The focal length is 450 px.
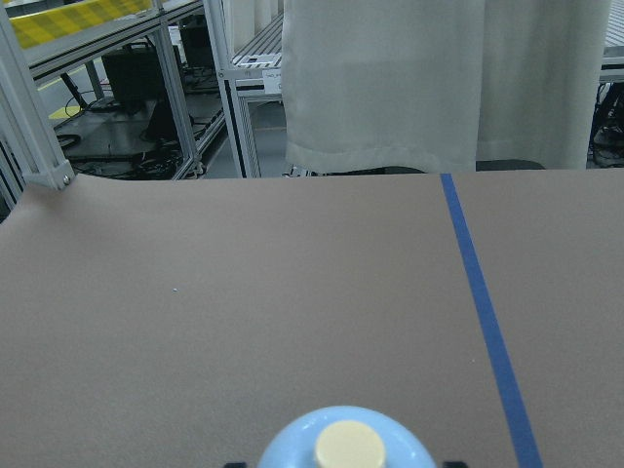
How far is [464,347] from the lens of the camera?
0.26m

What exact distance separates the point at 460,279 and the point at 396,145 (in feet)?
2.45

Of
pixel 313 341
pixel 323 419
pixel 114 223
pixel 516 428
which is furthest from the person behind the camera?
pixel 114 223

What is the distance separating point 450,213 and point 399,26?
628 mm

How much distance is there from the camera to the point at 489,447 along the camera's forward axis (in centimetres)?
20.9

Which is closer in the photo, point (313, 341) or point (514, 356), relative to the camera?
point (514, 356)

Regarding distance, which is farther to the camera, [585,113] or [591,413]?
[585,113]

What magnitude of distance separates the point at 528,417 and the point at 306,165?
871 millimetres

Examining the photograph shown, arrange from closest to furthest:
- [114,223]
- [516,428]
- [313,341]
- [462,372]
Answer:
[516,428]
[462,372]
[313,341]
[114,223]

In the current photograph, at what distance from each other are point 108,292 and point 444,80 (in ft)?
2.54

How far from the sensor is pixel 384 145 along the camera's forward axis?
40.08 inches

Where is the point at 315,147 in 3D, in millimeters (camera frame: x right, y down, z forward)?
(8, -198, 1018)

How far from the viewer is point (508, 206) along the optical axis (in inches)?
14.80

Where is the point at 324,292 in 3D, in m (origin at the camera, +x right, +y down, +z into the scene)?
(0.008, 0.039, 0.311)

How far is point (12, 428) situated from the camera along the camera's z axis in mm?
243

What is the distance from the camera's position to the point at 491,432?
214 mm

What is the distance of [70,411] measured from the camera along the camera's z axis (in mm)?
248

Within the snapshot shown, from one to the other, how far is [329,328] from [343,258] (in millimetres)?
72

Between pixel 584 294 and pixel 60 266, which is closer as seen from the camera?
pixel 584 294

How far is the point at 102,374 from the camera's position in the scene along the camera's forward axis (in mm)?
268

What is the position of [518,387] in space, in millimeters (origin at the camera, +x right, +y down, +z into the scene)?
(106, 78, 233)

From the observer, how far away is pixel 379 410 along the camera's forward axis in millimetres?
230

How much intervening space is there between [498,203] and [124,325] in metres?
0.31
